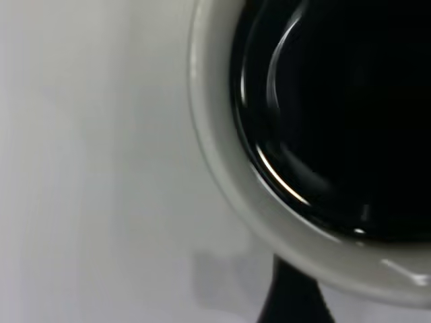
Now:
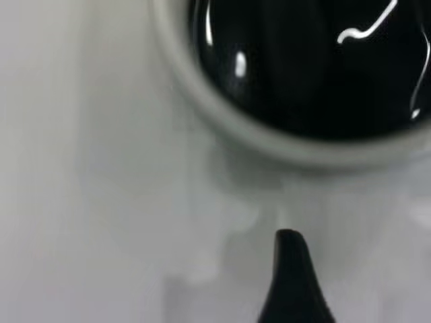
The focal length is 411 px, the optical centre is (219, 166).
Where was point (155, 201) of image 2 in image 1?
out of view
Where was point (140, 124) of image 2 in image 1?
out of view
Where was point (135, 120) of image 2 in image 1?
out of view
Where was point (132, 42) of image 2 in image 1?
out of view
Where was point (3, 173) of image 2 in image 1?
out of view
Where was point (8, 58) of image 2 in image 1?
out of view
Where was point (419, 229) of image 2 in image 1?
out of view
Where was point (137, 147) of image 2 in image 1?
out of view
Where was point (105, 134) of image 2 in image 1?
out of view
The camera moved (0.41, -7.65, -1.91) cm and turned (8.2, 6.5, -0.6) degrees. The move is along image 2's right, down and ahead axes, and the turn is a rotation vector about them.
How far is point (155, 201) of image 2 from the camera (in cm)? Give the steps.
Match in image 1: out of view, so can't triangulate
Estimated depth ≈ 20.6 cm
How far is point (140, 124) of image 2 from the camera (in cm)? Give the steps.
Match in image 1: out of view, so can't triangulate
Estimated depth ≈ 20.6 cm
